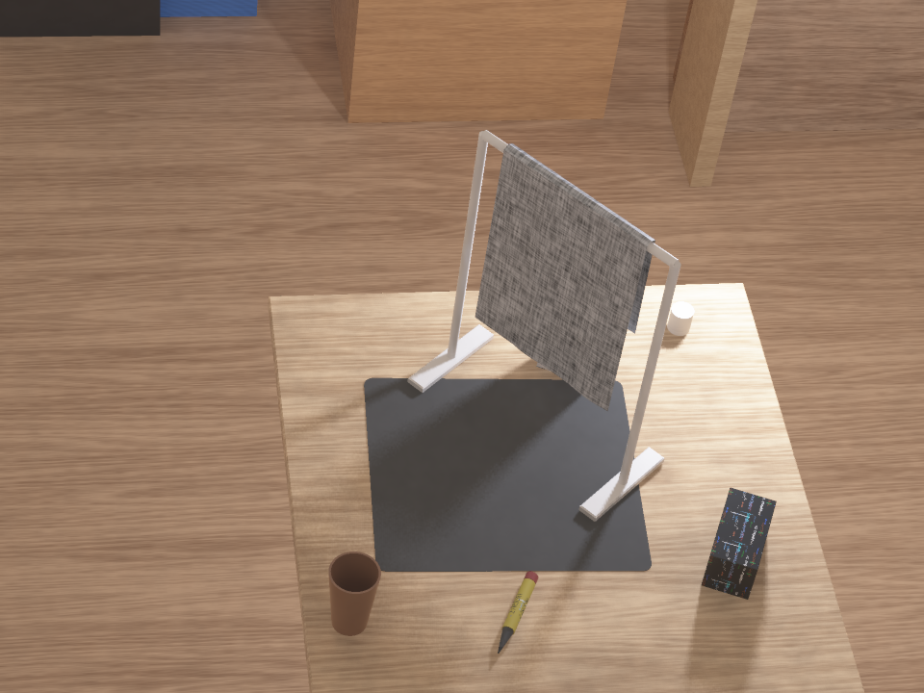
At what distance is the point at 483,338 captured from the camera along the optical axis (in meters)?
3.486

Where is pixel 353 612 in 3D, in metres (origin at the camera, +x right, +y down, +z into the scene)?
(-0.144, 0.353, 3.062)

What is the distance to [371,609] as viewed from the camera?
3091 millimetres

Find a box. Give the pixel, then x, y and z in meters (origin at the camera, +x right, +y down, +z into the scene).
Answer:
[738,543], at (0.383, 0.272, 3.196)

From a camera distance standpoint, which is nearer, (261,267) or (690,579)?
(690,579)

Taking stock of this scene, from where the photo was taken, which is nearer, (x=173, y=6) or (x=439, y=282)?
(x=439, y=282)

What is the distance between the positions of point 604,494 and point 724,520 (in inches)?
7.27

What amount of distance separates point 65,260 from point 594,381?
182.4 cm

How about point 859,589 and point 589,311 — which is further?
point 859,589

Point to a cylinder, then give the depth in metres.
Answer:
(680, 319), 3.522 metres

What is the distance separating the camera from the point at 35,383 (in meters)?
4.503

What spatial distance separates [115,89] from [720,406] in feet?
6.902

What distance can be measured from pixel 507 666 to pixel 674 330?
0.685 metres

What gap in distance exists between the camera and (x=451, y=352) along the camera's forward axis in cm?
344.1

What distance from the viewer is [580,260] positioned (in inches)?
122.41

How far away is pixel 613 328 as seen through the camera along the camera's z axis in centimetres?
313.4

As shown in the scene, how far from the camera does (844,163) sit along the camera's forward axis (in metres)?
5.178

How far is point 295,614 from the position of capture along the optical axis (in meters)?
4.197

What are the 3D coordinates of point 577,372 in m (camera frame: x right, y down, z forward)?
(0.163, 0.037, 3.238)
